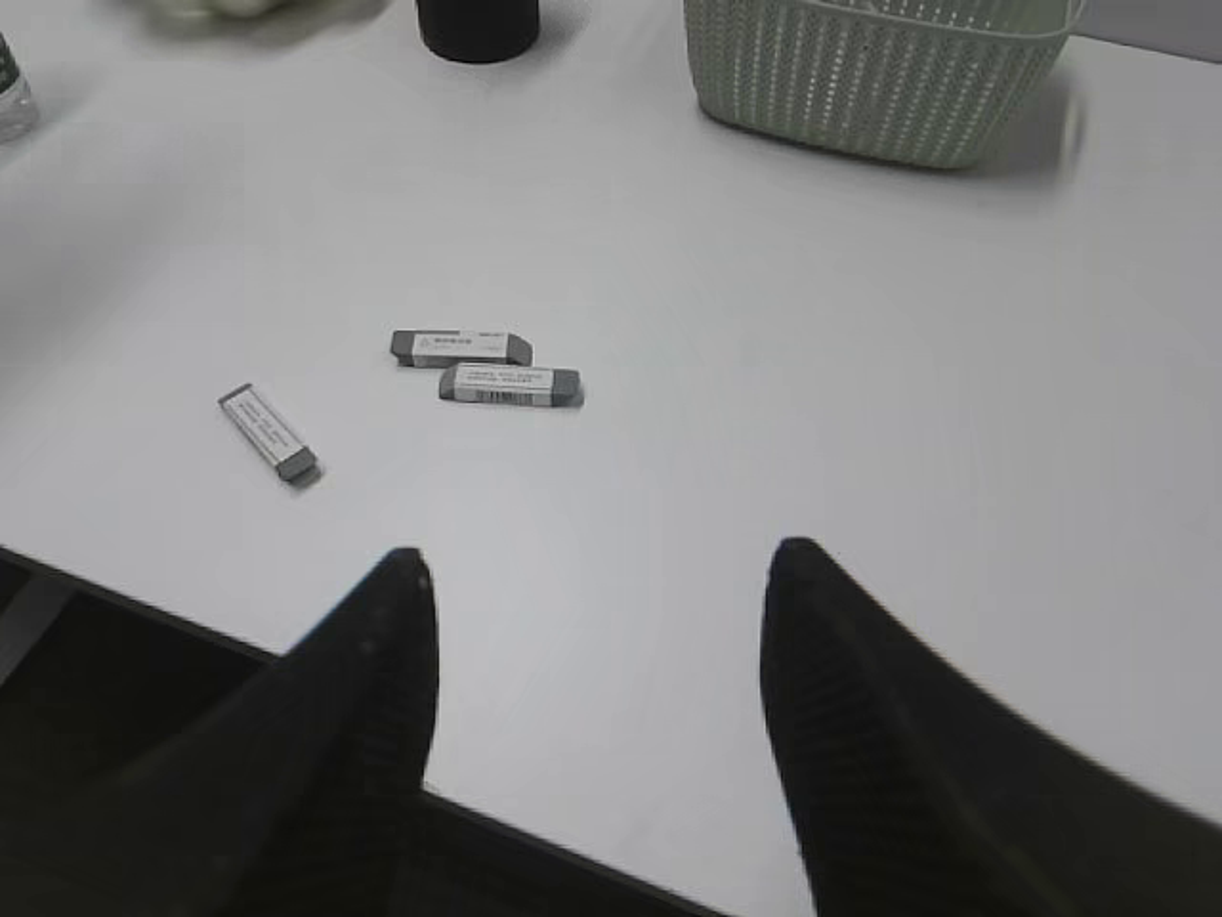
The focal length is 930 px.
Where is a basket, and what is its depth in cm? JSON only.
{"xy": [905, 81], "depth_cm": 47.4}
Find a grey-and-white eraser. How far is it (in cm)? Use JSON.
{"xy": [417, 348], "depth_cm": 42.8}
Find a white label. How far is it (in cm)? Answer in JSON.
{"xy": [249, 409], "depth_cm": 40.8}
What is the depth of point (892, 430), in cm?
41.4
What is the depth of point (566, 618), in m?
0.36
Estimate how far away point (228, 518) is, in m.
0.39
